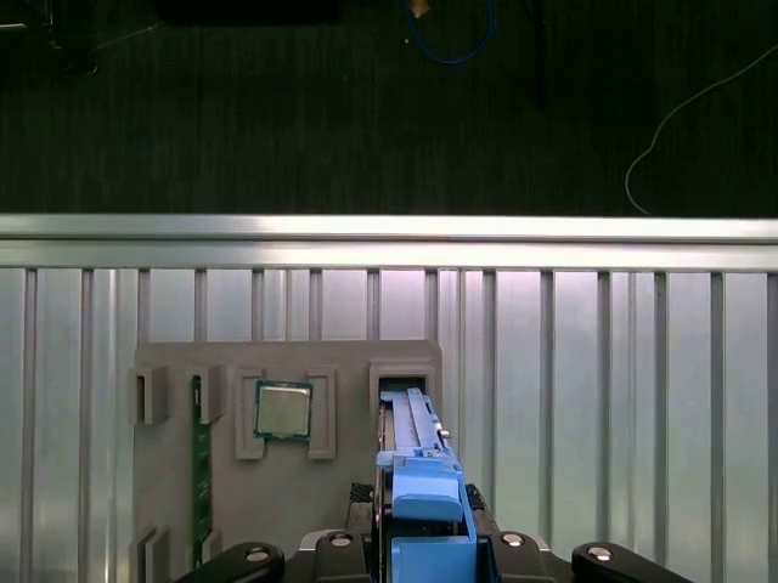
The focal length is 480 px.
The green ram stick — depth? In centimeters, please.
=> Looks like 30.4 centimetres.
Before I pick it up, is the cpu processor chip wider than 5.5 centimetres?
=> nope
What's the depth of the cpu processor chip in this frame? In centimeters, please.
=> That's 30.7 centimetres.
